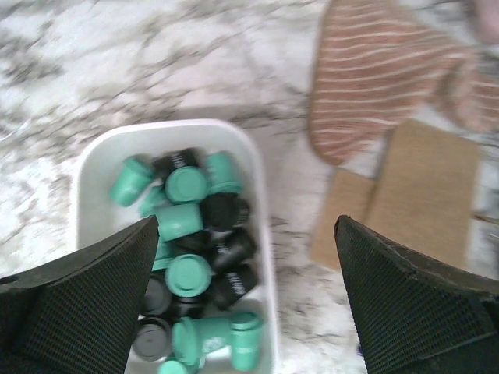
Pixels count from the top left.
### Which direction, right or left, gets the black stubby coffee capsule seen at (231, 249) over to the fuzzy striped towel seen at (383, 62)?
right

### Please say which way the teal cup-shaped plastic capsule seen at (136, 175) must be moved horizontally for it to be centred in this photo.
right

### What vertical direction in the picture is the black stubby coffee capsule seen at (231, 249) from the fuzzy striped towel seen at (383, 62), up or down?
down

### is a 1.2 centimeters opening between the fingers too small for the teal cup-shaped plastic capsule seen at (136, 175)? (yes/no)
yes

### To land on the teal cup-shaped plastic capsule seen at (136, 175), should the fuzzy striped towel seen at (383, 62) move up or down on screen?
down

